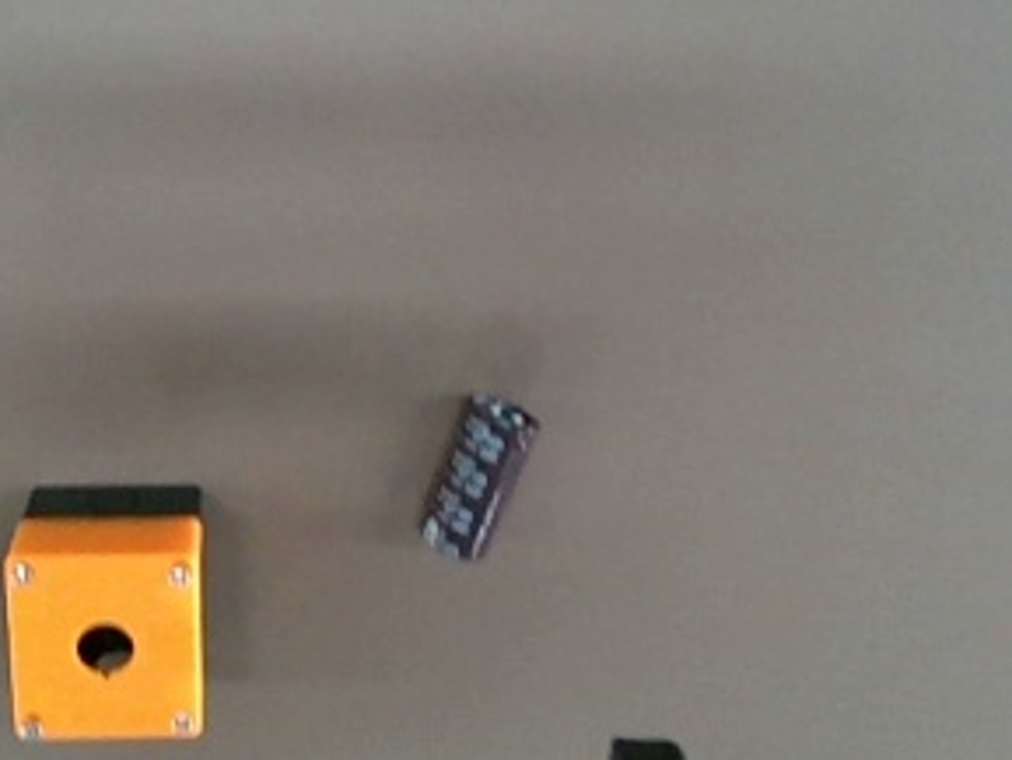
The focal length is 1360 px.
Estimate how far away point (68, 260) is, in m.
0.531
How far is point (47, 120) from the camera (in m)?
0.515
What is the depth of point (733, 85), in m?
0.525
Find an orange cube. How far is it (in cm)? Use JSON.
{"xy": [103, 628], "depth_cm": 52.5}
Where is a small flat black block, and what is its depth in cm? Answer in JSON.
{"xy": [481, 478], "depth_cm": 54.1}
